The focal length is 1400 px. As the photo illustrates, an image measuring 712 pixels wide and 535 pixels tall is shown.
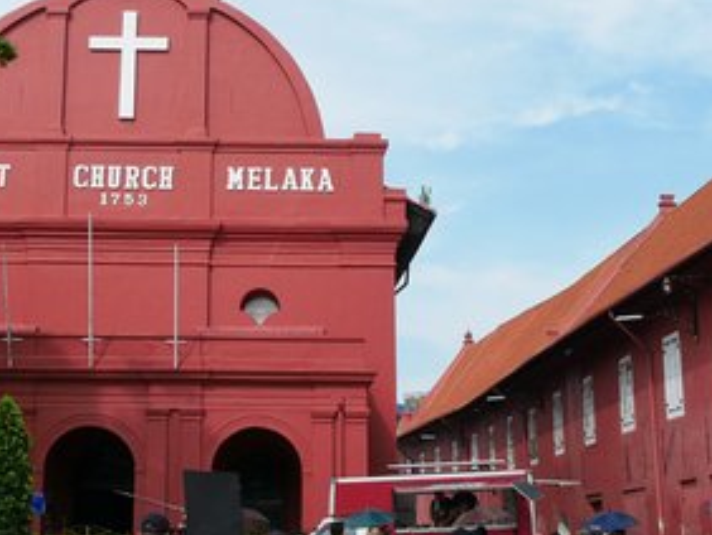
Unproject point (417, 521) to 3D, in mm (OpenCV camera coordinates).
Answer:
(929, 3842, 21626)

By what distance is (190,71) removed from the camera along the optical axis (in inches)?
1134

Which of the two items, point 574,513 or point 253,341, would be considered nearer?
point 253,341

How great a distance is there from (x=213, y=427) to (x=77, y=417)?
2402 millimetres

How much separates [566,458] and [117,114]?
41.5 feet

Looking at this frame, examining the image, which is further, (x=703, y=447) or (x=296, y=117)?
(x=296, y=117)

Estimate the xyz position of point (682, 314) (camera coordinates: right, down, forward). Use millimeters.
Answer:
(5565, 781, 24242)

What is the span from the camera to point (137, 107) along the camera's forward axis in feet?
93.9

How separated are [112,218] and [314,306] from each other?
4376mm

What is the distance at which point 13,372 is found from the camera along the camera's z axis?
24560 millimetres

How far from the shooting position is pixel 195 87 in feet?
94.2

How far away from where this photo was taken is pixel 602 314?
84.8 feet

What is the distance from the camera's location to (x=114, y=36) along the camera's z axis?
1134 inches

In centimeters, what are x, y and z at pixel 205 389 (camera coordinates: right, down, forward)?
(-267, 216, 2494)

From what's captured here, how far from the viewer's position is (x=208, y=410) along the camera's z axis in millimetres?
24881

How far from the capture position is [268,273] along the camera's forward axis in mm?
28083

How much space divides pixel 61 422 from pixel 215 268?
4849 mm

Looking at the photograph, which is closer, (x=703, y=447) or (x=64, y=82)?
(x=703, y=447)

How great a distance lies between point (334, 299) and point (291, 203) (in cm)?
214

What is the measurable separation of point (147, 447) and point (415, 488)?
5443mm

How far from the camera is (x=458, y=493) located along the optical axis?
2142cm
